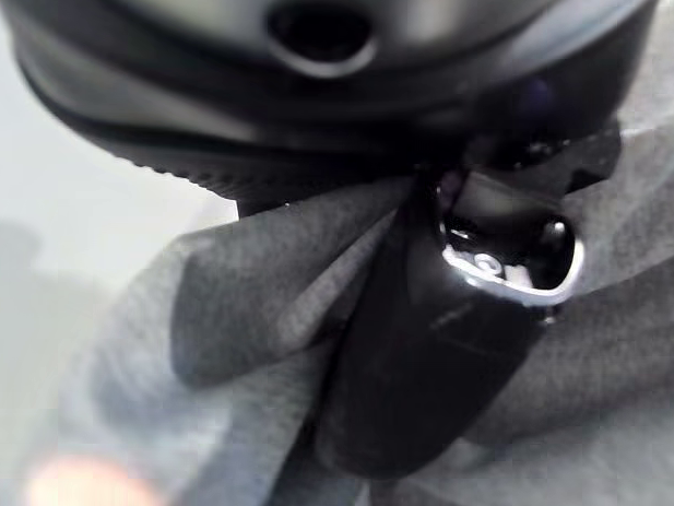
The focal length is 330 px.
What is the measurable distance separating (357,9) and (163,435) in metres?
0.09

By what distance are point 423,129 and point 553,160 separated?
25mm

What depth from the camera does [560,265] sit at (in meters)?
0.06

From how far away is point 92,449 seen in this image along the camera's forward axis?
0.231 ft

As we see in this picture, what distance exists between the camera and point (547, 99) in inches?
1.99

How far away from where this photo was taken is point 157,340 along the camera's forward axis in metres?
0.07

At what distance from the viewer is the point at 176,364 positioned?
0.07m

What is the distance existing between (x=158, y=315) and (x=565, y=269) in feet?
0.26

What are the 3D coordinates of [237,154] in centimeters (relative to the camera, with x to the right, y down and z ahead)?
(-1.9, -1.9, 6.4)

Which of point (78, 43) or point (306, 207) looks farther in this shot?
point (306, 207)

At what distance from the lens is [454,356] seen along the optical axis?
61 mm

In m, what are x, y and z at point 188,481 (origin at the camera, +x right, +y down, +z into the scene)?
(-0.032, 0.049, 0.072)

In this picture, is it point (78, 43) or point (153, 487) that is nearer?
point (78, 43)

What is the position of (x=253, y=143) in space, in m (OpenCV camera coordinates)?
(-0.015, -0.020, 0.062)

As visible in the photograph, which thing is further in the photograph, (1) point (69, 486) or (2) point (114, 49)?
(1) point (69, 486)

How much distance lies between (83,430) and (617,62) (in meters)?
0.11

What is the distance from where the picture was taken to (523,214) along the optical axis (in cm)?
6.1

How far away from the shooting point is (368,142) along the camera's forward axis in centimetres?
6.1

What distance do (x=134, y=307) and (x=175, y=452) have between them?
0.108 ft

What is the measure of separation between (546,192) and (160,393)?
88 millimetres

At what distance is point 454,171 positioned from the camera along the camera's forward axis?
63 mm
